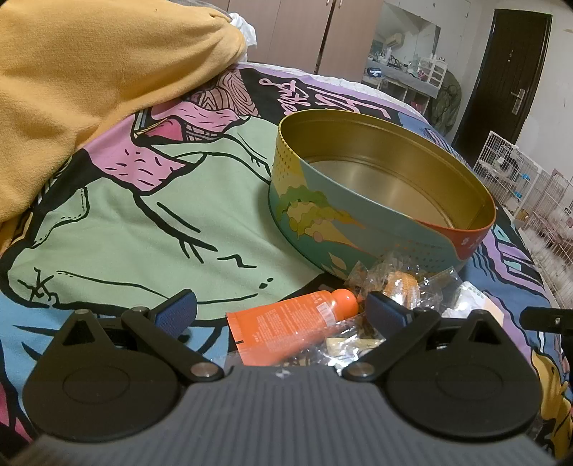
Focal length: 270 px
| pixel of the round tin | (358, 222) |
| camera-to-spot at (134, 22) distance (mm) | 276 |
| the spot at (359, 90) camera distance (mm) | 838 |
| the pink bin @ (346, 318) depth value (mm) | not in the image |
